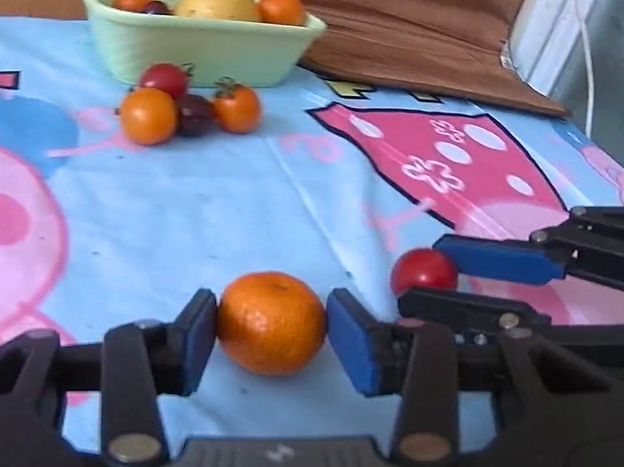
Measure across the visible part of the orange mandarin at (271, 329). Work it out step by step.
True span: about 3.3 cm
Opposite edges: (271, 271), (271, 376)
Apparent span = 376 - 271 = 105 px
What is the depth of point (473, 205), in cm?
30.0
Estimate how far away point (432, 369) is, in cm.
8.0
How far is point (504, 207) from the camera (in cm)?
31.0
